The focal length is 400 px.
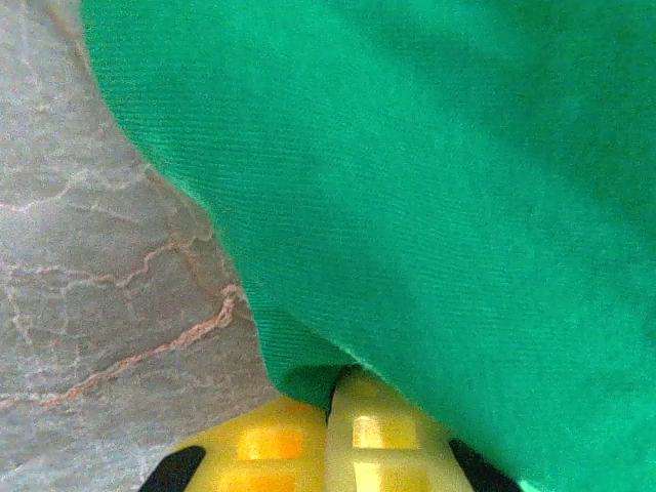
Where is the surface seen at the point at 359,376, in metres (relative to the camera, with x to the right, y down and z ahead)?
(0.008, 0.028, 0.086)

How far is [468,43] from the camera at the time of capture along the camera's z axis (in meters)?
0.076

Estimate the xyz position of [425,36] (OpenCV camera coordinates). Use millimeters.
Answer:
(19, -39, 74)

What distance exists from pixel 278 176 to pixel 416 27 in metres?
0.038

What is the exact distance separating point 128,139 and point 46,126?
1.2 cm

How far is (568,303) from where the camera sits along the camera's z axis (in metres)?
0.093

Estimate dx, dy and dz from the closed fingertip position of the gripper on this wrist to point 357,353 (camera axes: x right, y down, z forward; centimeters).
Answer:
(0.5, -1.5, -1.9)

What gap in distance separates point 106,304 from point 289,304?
0.035m

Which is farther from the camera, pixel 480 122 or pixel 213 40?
pixel 480 122

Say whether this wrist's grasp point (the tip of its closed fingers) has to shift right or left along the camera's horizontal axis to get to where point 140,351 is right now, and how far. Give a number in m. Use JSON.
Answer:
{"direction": "left", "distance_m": 0.038}

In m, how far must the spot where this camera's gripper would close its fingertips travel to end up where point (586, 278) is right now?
0.067

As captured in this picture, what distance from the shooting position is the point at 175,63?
6.1 centimetres

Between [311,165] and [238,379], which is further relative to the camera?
[238,379]

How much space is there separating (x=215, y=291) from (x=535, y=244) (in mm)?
71

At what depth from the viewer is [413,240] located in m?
0.074

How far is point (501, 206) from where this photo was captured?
0.285 feet

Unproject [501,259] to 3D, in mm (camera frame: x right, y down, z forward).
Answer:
(38, 3, 86)

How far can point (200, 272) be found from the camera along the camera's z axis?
7.9cm

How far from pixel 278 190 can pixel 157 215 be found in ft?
0.077

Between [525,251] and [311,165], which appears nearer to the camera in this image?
[311,165]

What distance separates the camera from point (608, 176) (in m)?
0.089

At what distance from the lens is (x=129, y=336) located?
0.257ft

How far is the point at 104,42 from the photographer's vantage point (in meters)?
0.060

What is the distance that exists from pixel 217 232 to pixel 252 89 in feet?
0.086
